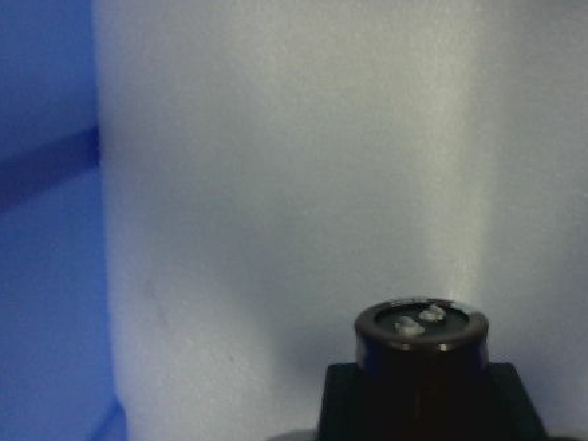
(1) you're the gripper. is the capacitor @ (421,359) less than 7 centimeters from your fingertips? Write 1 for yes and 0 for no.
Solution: 1
